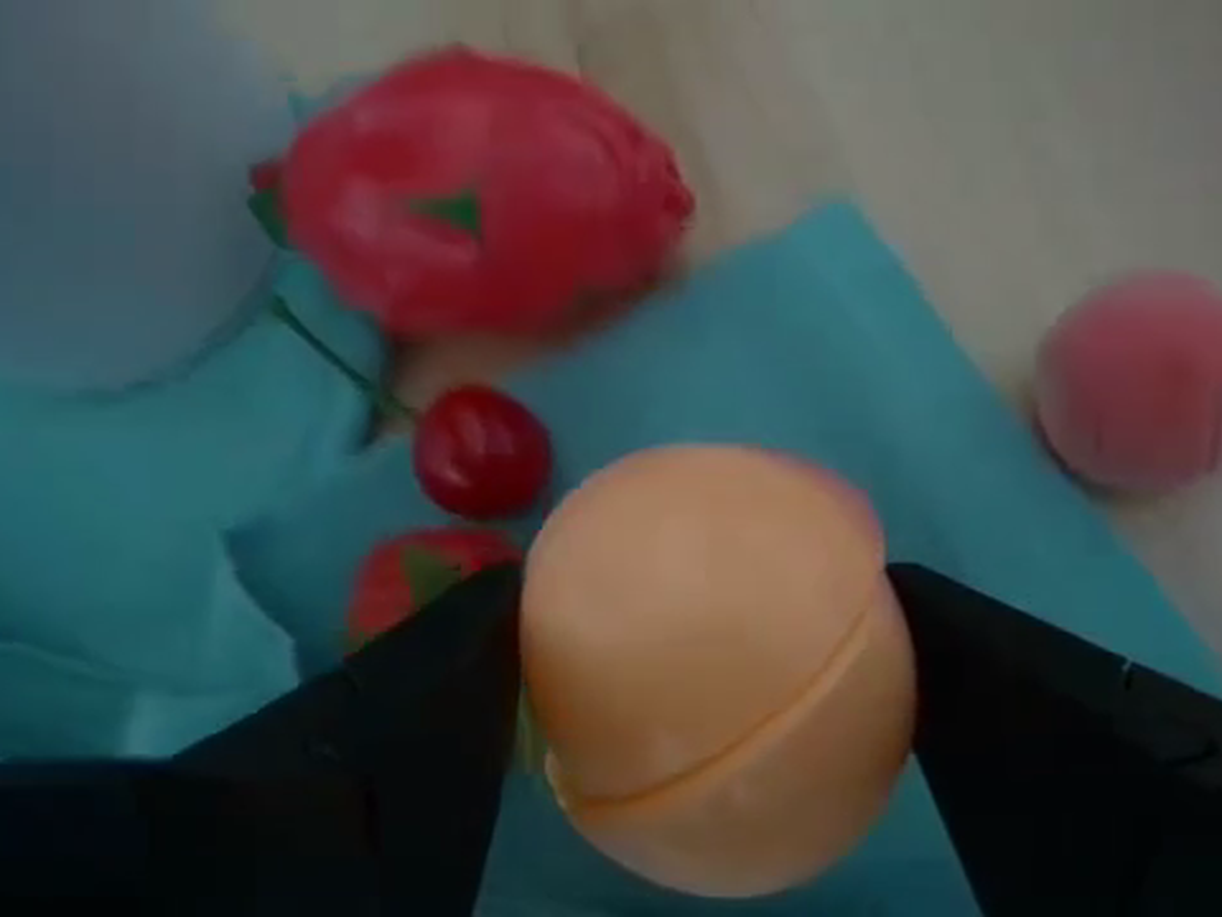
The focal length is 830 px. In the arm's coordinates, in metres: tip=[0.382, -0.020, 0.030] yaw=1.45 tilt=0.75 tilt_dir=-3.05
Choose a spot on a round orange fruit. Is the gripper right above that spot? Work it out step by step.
Round orange fruit: pixel (716, 668)
Going straight down, the gripper lands at: (706, 611)
Gap right in the image ≈ 0.003 m
Gap up in the image ≈ -0.011 m
Image right, in the arm's axes = (cos(yaw), sin(yaw)) = (cos(1.45), sin(1.45)) = (0.121, 0.993)
Image up, in the arm's axes = (-sin(yaw), cos(yaw)) = (-0.993, 0.121)
Move = gap right × image right + gap up × image up = 0.003 × (0.121, 0.993) + (-0.011) × (-0.993, 0.121) = (0.011, 0.002) m
Target = tip + move = (0.382, -0.020) + (0.011, 0.002) = (0.393, -0.018) m
Distance to move = √(0.011² + 0.002²) = 0.011 m
Lined up (within 0.02 m)? 0.011 < 0.02, so yes
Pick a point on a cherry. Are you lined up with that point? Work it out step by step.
Cherry: pixel (482, 452)
Going straight down, the gripper lands at: (706, 611)
Gap right in the image ≈ -0.038 m
Gap up in the image ≈ 0.031 m
Image right, in the arm's axes = (cos(yaw), sin(yaw)) = (cos(1.45), sin(1.45)) = (0.121, 0.993)
Image up, in the arm's axes = (-sin(yaw), cos(yaw)) = (-0.993, 0.121)
Move = gap right × image right + gap up × image up = -0.038 × (0.121, 0.993) + 0.031 × (-0.993, 0.121) = (-0.035, -0.034) m
Target = tip + move = (0.382, -0.020) + (-0.035, -0.034) = (0.347, -0.054) m
Distance to move = √((-0.035)² + (-0.034)²) = 0.049 m
Lined up (within 0.02 m)? 0.049 ≥ 0.02, so no
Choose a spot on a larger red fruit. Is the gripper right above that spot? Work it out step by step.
Larger red fruit: pixel (477, 189)
Going straight down, the gripper lands at: (706, 611)
Gap right in the image ≈ -0.032 m
Gap up in the image ≈ 0.064 m
Image right, in the arm's axes = (cos(yaw), sin(yaw)) = (cos(1.45), sin(1.45)) = (0.121, 0.993)
Image up, in the arm's axes = (-sin(yaw), cos(yaw)) = (-0.993, 0.121)
Move = gap right × image right + gap up × image up = -0.032 × (0.121, 0.993) + 0.064 × (-0.993, 0.121) = (-0.067, -0.024) m
Target = tip + move = (0.382, -0.020) + (-0.067, -0.024) = (0.315, -0.044) m
Distance to move = √((-0.067)² + (-0.024)²) = 0.071 m
Lined up (within 0.02 m)? 0.071 ≥ 0.02, so no
